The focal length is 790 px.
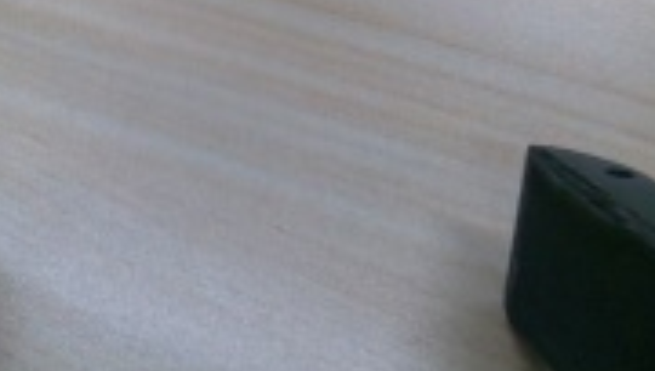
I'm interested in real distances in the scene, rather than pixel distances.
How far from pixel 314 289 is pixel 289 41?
42 mm

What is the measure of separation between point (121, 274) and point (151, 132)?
23mm

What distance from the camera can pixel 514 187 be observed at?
12.4 cm

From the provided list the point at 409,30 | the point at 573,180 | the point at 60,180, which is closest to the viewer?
the point at 573,180

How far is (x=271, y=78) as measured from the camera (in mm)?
126

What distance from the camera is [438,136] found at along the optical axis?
0.413 ft

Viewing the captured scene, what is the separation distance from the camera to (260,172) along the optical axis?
0.12m

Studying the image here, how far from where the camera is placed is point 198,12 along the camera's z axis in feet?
0.42

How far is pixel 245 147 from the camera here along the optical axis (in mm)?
119

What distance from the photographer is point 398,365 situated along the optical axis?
4.28 inches

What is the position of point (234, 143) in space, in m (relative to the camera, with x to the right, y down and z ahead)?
(-0.014, -0.006, 0.119)

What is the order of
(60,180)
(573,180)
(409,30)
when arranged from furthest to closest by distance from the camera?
1. (409,30)
2. (60,180)
3. (573,180)

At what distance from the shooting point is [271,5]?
132 mm

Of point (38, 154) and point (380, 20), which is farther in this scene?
point (380, 20)

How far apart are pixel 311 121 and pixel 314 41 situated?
1.5 cm

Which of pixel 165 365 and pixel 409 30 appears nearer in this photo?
pixel 165 365

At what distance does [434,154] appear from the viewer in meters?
0.12

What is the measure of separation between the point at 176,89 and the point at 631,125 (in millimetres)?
70

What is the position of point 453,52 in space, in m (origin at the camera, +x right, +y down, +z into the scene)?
(0.019, -0.022, 0.134)

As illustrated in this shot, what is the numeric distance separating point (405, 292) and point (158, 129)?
43 mm

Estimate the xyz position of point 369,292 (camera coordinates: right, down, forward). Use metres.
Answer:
(0.005, 0.015, 0.112)

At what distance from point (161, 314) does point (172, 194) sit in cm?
1.8

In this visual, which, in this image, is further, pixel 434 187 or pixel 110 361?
pixel 434 187
